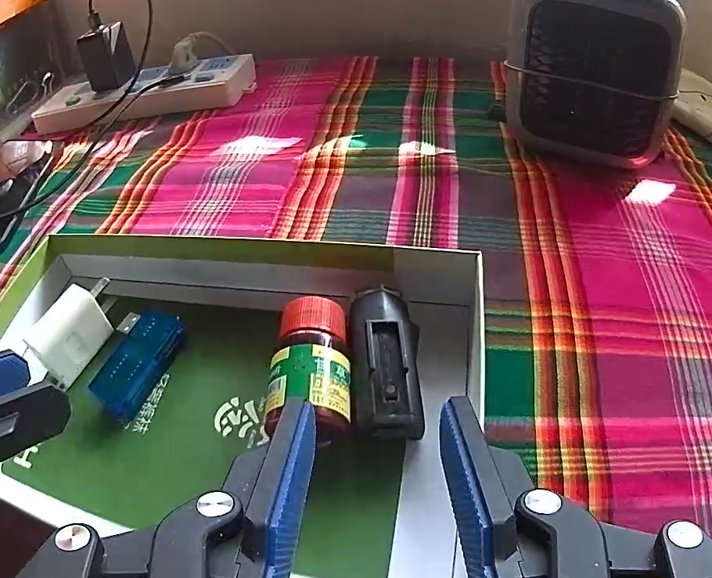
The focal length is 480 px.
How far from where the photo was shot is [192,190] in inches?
12.47

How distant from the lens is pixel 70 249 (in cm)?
24.8

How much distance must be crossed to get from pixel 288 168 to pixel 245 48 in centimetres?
29.6

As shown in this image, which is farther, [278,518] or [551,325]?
[551,325]

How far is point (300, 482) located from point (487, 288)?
16.9 cm

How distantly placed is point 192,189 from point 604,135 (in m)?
0.284

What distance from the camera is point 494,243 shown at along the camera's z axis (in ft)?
0.850

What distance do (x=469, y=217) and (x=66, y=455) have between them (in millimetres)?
251

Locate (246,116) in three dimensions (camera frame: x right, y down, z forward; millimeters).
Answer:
(-94, -146, 385)

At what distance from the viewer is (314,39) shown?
495mm

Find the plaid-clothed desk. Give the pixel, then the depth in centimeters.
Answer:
(649,314), 21.5 centimeters

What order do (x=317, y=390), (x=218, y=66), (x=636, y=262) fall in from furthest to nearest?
1. (x=218, y=66)
2. (x=636, y=262)
3. (x=317, y=390)

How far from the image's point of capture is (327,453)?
7.19 inches

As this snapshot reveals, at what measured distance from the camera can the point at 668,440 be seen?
0.169 metres

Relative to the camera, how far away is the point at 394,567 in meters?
0.150

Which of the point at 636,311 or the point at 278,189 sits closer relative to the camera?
the point at 636,311

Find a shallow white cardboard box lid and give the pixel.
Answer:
(458,314)

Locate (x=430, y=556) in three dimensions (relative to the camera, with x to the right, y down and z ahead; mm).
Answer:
(26, 95, 151)

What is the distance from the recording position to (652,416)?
0.178m
